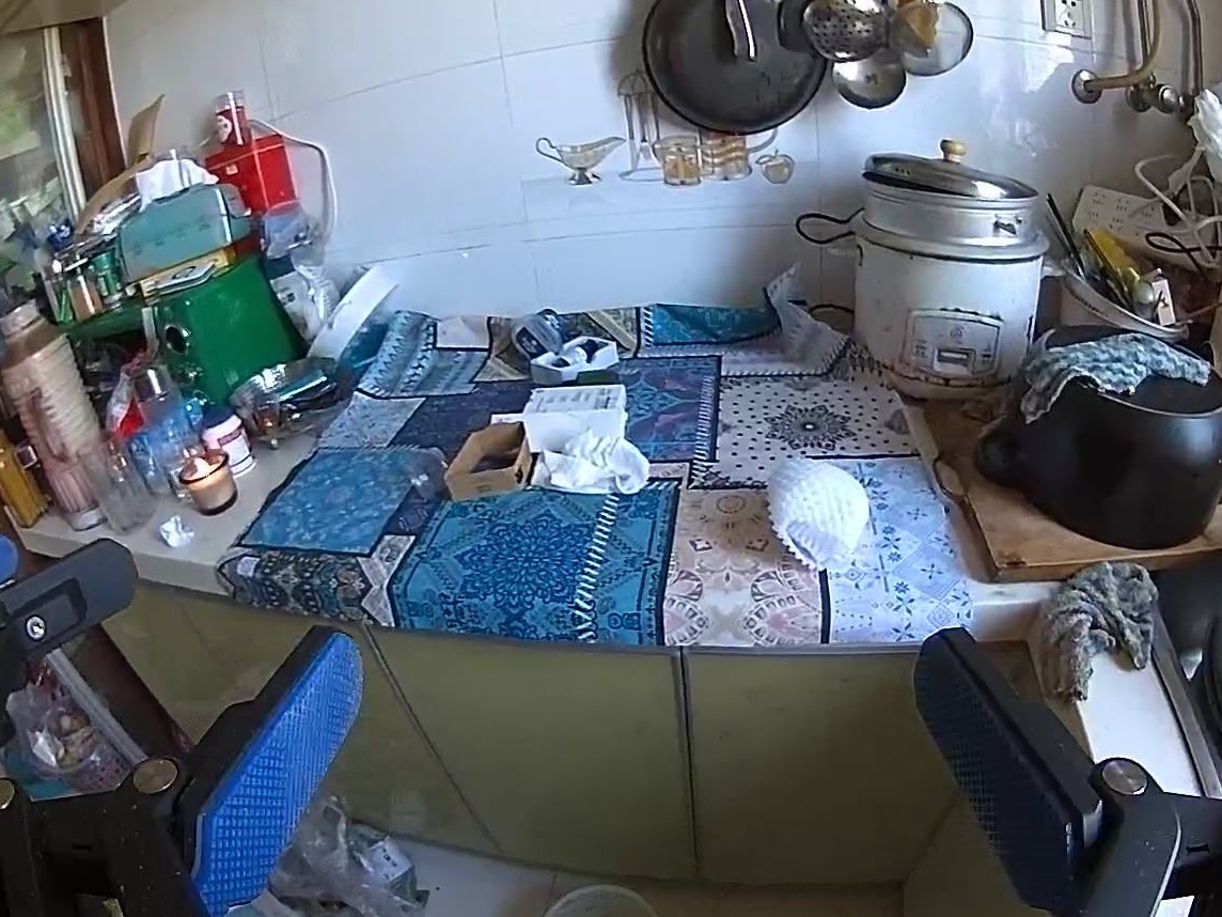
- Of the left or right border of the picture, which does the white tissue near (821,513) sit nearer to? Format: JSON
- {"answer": "right"}
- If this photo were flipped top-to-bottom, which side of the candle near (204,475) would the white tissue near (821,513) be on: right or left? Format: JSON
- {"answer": "right"}
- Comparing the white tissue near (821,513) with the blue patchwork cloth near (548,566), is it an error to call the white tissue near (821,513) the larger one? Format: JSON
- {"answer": "yes"}
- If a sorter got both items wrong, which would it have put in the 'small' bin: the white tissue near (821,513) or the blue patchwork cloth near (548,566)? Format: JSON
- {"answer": "the blue patchwork cloth"}
